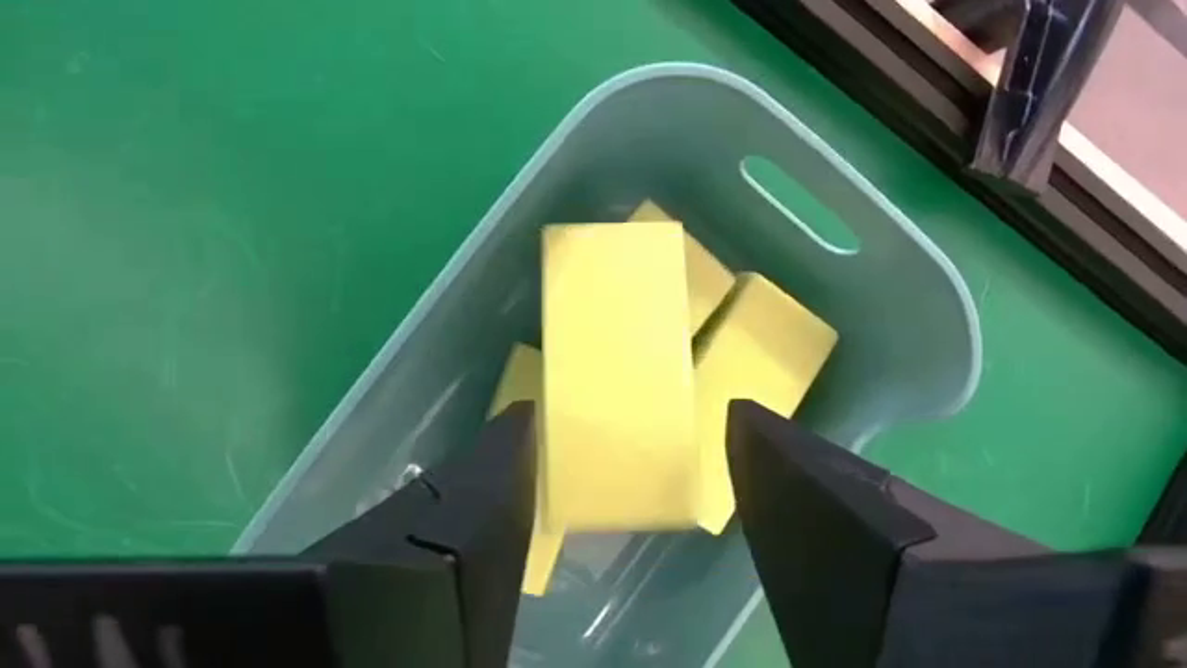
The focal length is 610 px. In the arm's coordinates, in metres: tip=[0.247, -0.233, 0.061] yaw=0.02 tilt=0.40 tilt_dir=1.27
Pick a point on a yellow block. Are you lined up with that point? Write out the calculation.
Yellow block: at (765, 349)
Where the gripper would land: (595, 397)
Offset right in the image ≈ 0.038 m
Offset up in the image ≈ 0.014 m
Image right, in the arm's axes = (cos(yaw), sin(yaw)) = (cos(0.02), sin(0.02)) = (1.000, 0.020)
Image up, in the arm's axes = (-sin(yaw), cos(yaw)) = (-0.020, 1.000)
Move = offset right * image right + offset up * image up = 0.038 * (1.000, 0.020) + 0.014 * (-0.020, 1.000) = (0.038, 0.015) m
Goal = tip + move = (0.247, -0.233) + (0.038, 0.015) = (0.285, -0.218) m
Distance to move = sqrt(0.038^2 + 0.015^2) = 0.041 m
Lined up (within 0.02 m)? 0.041 >= 0.02, so no
